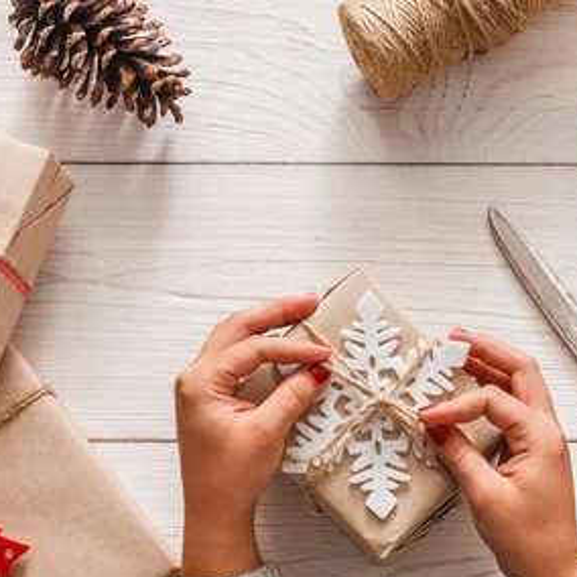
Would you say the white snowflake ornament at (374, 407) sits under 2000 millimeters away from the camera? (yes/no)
Yes.
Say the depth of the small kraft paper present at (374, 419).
98.7 centimeters.
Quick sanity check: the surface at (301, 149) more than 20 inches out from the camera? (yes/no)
Yes.
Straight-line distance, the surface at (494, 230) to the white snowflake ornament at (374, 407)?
15.2 centimeters.
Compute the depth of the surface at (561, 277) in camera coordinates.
107.4 centimeters.
